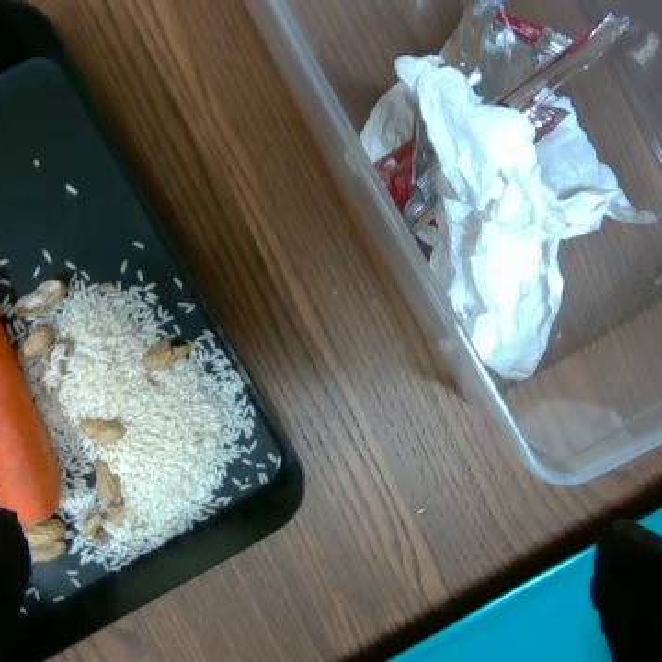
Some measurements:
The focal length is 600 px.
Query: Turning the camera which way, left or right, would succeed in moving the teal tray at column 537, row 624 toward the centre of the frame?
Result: right
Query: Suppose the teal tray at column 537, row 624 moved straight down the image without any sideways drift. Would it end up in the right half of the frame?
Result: yes
